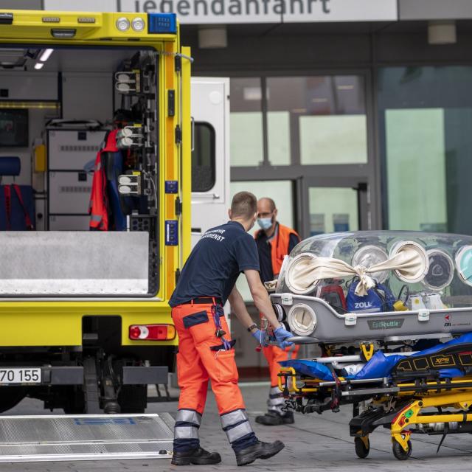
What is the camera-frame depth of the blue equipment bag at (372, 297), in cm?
1525.8
